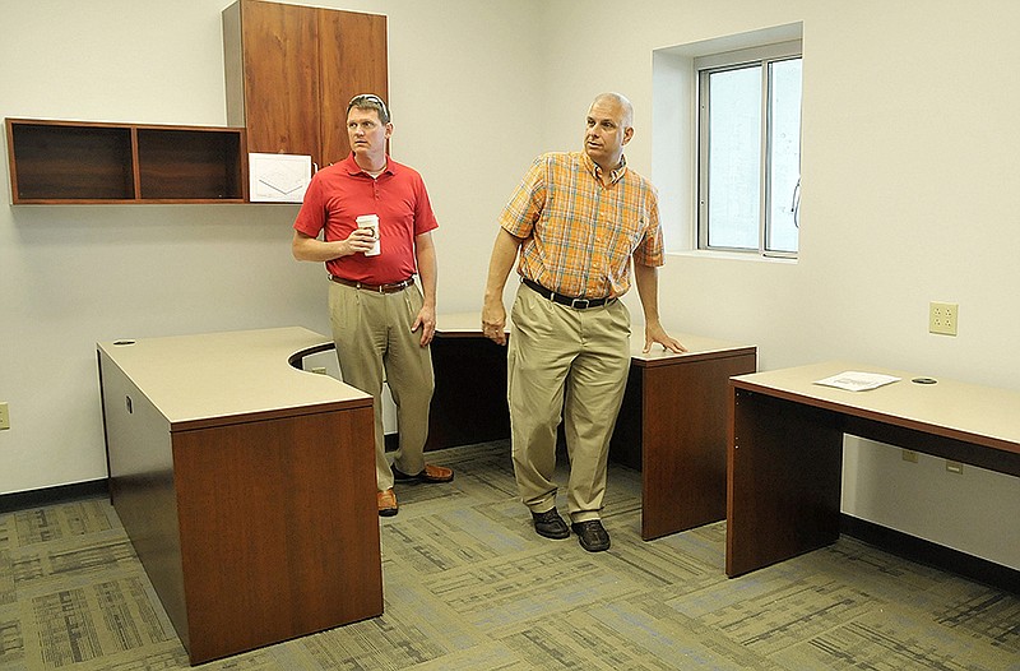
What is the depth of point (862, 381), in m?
3.04
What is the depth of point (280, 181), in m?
3.99
